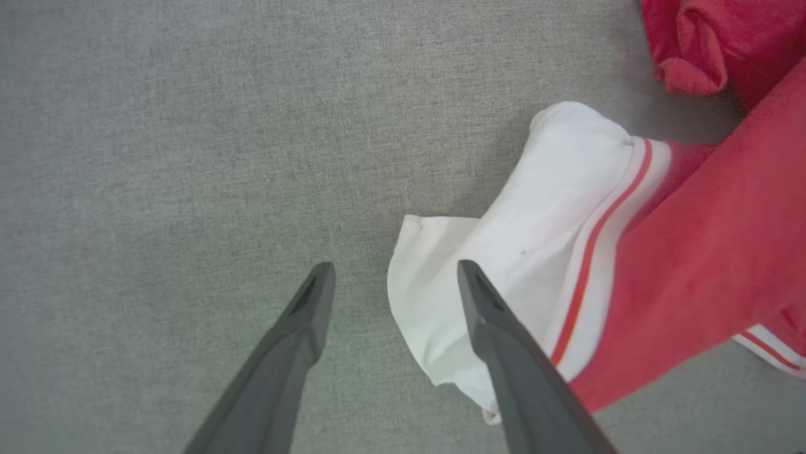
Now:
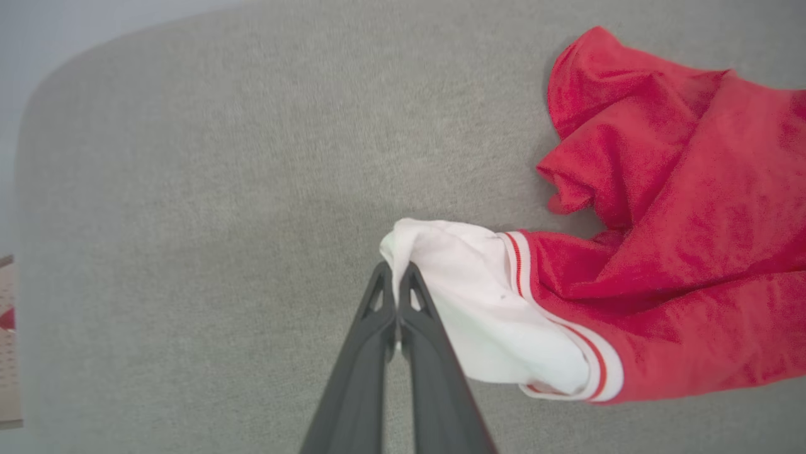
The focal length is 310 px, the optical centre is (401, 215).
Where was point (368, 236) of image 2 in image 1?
[354, 77]
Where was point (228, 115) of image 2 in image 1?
out of view
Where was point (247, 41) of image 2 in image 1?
out of view
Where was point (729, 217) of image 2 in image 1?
out of view
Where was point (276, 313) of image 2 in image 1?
[214, 174]
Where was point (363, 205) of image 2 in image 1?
[349, 32]
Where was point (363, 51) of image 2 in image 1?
out of view
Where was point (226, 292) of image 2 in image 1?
[144, 142]
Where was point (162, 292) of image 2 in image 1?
[59, 140]
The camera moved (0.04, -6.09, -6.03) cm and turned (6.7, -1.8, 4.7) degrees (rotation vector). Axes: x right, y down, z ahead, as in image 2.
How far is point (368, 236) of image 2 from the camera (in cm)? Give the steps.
Same point in image 1: (354, 77)
Lens distortion: small
Corrected for the turn = (354, 77) rotated by (-6.7, 1.8, -4.7) degrees = (357, 123)
Disparity in y = 123 - 236 = -113 px
Pixels from centre = 123 - 215 = -92 px
Depth = (focal length * move down - pixels from centre * move ahead) / disparity = (310 * (-6.09) - (-92) * (-6.03)) / (-113) = (-1887.9 - 554.76) / (-113) = -2442.66 / (-113) = 21.6 cm
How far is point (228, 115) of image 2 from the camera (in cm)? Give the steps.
Same point in image 1: out of view, so can't triangulate
Depth by eye ≈ 23.9 cm
